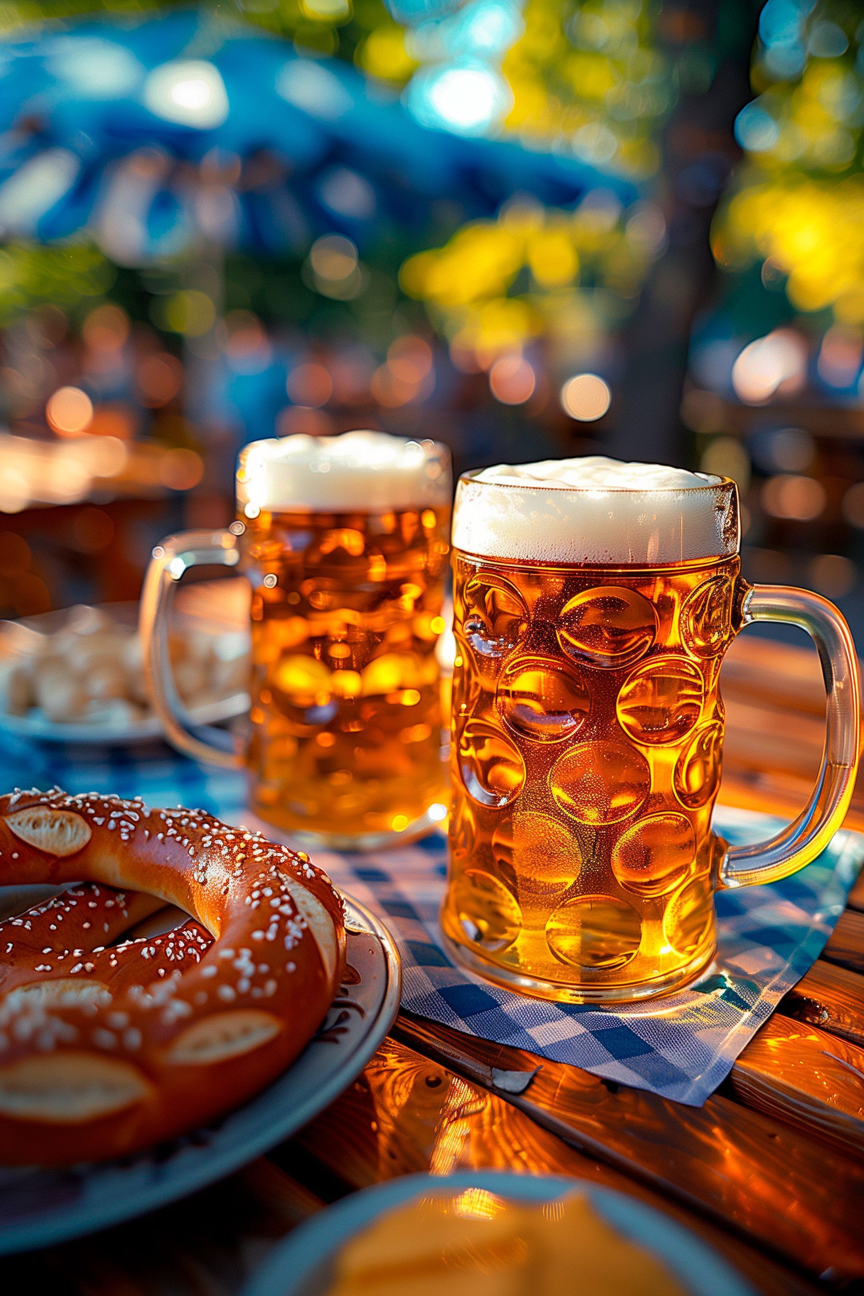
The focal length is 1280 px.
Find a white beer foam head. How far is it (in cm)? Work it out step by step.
Position in the image: (593, 512)
Edges: (453, 512), (736, 515)
Span in the image = sqrt((736 - 453)^2 + (515 - 512)^2) = 283 px
Real span: about 10.3 cm
Depth = focal length * real span / span in the image = 1280 * 10.3 / 283 = 46.6 cm
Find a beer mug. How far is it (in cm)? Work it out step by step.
Position in the image: (328, 634)
Edges: (324, 439), (332, 844)
Span in the image = sqrt((332 - 324)^2 + (844 - 439)^2) = 405 px
Real span: about 19.3 cm
Depth = focal length * real span / span in the image = 1280 * 19.3 / 405 = 61.0 cm
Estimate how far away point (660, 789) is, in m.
0.474
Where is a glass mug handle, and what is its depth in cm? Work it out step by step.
Position in the image: (157, 638)
Edges: (178, 537), (191, 754)
Span in the image = sqrt((191 - 178)^2 + (754 - 537)^2) = 217 px
Real span: about 10.6 cm
Depth = focal length * real span / span in the image = 1280 * 10.6 / 217 = 62.5 cm
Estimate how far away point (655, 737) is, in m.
0.472
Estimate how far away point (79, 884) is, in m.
0.499
